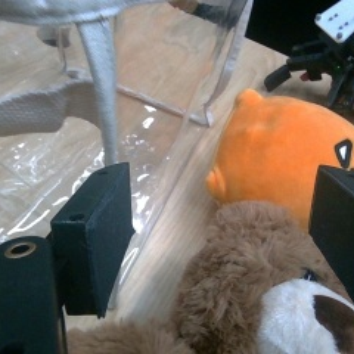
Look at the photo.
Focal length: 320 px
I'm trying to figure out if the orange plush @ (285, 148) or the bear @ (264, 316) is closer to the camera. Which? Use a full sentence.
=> Looking at the orange plush @ (285, 148) and the bear @ (264, 316), the camera sits closer to the bear.
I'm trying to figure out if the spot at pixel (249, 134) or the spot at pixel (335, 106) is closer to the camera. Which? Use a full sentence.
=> Looking at the spot at pixel (249, 134) and the spot at pixel (335, 106), the camera sits closer to the spot at pixel (249, 134).
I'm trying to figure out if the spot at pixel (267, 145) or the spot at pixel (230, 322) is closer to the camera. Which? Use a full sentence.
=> Looking at the spot at pixel (267, 145) and the spot at pixel (230, 322), the camera sits closer to the spot at pixel (230, 322).
